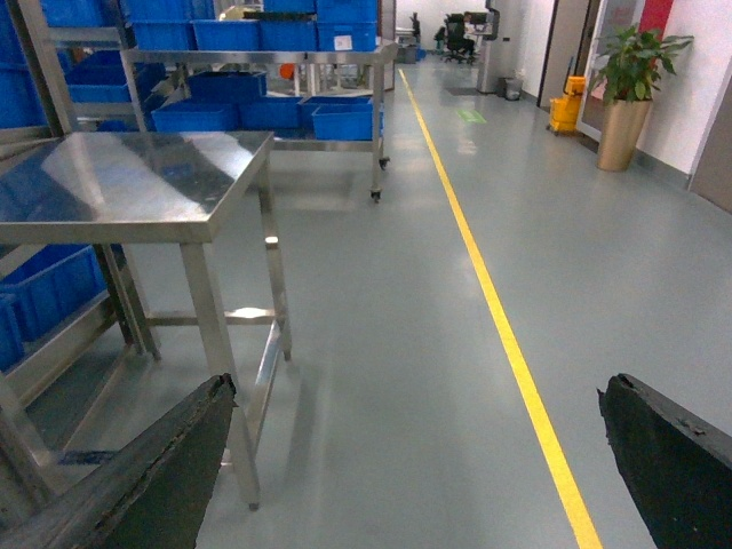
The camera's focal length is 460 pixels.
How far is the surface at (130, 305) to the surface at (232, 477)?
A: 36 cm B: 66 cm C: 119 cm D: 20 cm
B

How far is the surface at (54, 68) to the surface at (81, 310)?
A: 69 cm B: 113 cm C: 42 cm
A

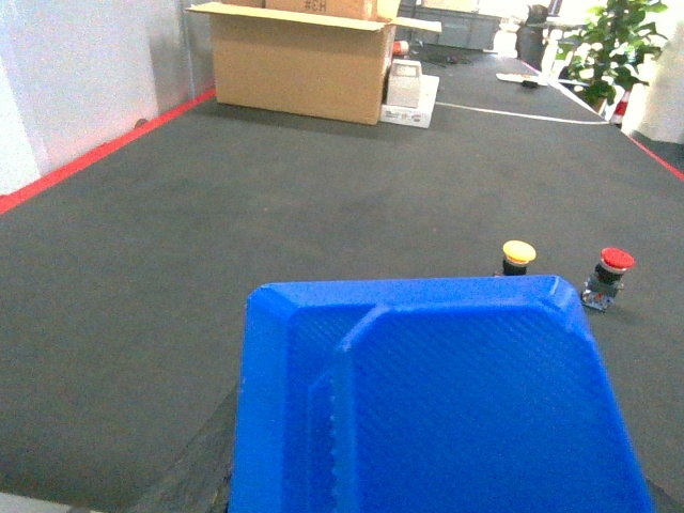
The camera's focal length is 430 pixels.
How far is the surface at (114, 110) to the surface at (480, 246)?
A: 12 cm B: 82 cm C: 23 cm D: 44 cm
B

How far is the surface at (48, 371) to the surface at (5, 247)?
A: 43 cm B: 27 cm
B

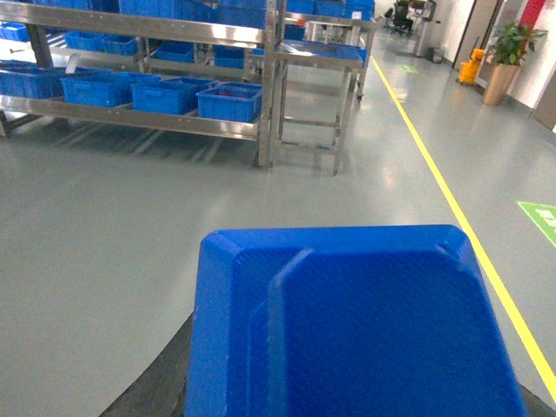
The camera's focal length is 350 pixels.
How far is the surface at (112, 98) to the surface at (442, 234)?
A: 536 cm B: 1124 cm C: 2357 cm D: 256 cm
D

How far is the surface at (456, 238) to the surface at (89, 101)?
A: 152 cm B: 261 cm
B

